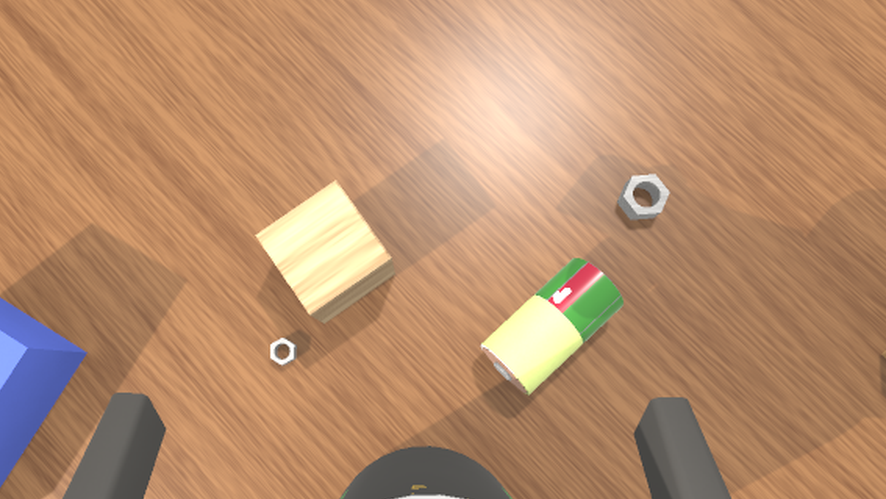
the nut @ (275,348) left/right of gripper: Left.
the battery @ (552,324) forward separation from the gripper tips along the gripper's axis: 7.0 cm.
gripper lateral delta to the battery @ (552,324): 5.5 cm to the right.
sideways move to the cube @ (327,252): 2.6 cm to the left.
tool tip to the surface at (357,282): 8.6 cm.
